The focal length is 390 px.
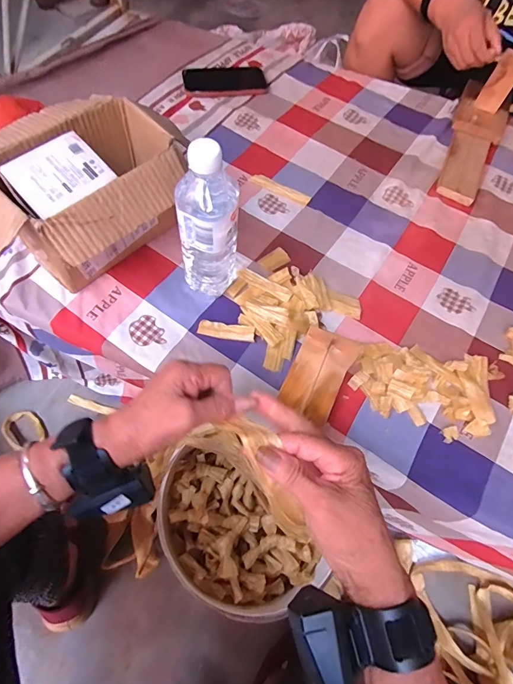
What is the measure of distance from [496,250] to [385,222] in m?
0.172

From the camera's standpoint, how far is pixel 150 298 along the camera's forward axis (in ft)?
1.701

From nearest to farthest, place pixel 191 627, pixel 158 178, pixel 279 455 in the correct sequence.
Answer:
pixel 279 455 → pixel 158 178 → pixel 191 627

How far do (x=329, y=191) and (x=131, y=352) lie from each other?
417 mm

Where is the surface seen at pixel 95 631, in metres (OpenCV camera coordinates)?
(-0.269, 0.481, 0.643)

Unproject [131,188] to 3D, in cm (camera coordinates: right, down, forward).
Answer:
(-14.4, -17.6, 43.6)

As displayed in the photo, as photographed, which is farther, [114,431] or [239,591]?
[239,591]

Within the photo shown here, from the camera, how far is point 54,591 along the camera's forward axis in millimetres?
566

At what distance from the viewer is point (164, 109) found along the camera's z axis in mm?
714

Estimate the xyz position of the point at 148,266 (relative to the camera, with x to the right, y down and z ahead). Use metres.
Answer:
(-0.164, -0.115, 0.575)

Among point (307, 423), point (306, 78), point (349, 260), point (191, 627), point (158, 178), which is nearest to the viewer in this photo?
point (307, 423)

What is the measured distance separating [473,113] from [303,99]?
1.031 ft

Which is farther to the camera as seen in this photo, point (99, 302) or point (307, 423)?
point (99, 302)

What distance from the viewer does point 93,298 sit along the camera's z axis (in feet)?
1.662

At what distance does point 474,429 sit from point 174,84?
2.565 feet

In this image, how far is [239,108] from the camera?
0.728 meters

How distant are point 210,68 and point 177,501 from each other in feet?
2.706

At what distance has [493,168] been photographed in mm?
705

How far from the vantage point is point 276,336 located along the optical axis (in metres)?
0.493

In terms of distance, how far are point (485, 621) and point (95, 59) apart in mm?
1277

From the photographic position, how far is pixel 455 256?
599 millimetres

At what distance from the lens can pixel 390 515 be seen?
0.599m

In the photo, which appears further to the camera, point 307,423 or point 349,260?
point 349,260
